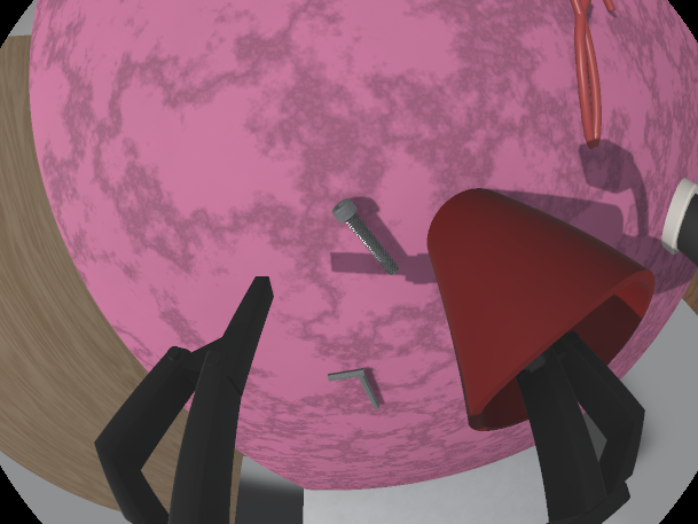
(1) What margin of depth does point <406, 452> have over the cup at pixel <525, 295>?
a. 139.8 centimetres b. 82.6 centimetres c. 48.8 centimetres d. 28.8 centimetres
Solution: d.
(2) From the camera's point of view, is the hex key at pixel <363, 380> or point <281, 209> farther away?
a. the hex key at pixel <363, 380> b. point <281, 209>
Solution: a.
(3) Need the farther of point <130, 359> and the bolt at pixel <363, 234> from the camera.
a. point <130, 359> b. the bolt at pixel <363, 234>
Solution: a.
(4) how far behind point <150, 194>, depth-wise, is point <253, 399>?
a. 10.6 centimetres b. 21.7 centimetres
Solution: a.
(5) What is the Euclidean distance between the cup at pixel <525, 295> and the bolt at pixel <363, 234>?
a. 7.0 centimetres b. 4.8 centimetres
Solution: a.
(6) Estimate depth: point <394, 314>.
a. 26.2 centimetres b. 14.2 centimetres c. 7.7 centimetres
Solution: b.
